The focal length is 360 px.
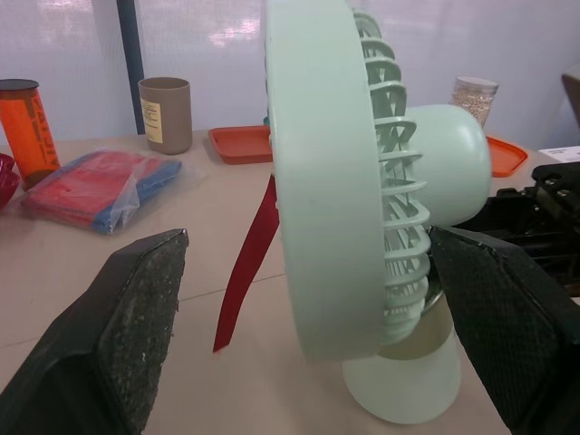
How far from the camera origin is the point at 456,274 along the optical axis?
84 millimetres

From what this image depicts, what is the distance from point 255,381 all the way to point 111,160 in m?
0.343

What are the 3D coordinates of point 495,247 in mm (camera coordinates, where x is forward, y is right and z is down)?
(74, 43, 7)

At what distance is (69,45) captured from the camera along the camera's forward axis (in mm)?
621

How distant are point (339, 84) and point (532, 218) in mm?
136

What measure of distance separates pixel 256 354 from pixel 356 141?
0.747 ft

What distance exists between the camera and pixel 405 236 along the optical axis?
0.298ft

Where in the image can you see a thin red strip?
(247, 262)

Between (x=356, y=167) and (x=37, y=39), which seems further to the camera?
(x=37, y=39)

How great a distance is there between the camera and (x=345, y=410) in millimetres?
238

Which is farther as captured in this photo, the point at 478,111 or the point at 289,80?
the point at 478,111

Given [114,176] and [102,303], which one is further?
[114,176]

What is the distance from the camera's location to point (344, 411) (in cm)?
23.7

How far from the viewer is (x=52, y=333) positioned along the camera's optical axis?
0.191ft

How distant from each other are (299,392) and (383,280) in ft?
0.638

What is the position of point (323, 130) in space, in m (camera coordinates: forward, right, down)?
(0.080, 0.008, -0.019)

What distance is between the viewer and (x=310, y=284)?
3.31 inches

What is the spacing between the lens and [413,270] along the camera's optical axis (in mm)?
92
